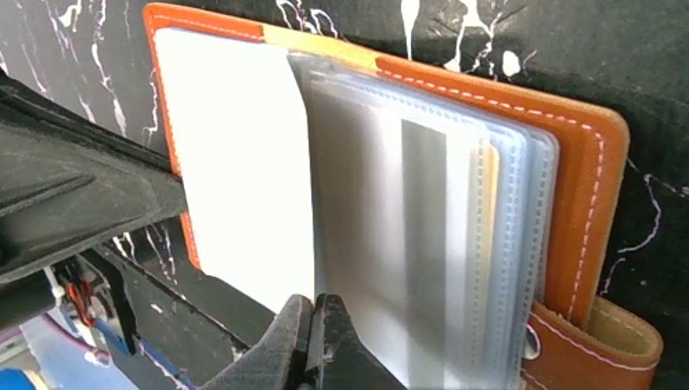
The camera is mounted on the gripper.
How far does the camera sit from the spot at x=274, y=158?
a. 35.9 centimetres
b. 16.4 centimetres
b. 16.4 centimetres
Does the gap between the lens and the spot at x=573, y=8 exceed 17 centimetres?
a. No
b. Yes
a. No
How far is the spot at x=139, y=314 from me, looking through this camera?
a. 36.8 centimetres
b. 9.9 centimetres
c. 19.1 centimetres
a. 36.8 centimetres
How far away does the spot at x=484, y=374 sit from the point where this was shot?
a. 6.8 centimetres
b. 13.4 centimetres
b. 13.4 centimetres
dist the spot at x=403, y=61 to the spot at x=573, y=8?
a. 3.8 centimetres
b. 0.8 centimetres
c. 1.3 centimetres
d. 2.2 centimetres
a. 3.8 centimetres
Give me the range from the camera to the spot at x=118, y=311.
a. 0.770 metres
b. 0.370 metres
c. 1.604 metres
b. 0.370 metres
